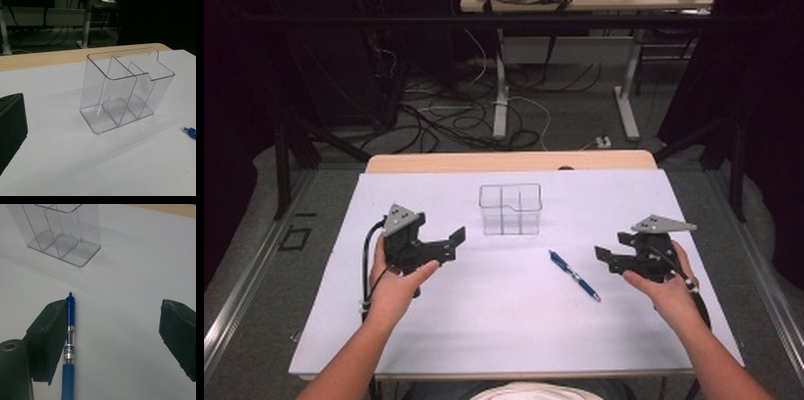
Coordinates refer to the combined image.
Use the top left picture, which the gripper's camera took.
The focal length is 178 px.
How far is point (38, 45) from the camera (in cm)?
174.8
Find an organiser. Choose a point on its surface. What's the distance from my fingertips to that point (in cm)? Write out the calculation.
Where the fingertips would meet: pixel (116, 101), depth ≈ 11.2 cm
Organiser: pixel (123, 94), depth ≈ 22.9 cm
Forward = object depth − fingertip depth = 22.9 − 11.2 = 11.7 cm
Right of the fingertips ≈ 2.0 cm
Down from the fingertips ≈ -0.7 cm
Total distance = √(forward² + right² + down²) = √(11.7² + 2.0² + (-0.7)²) = 11.9 cm
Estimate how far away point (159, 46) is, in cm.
64.5
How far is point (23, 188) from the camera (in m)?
0.191
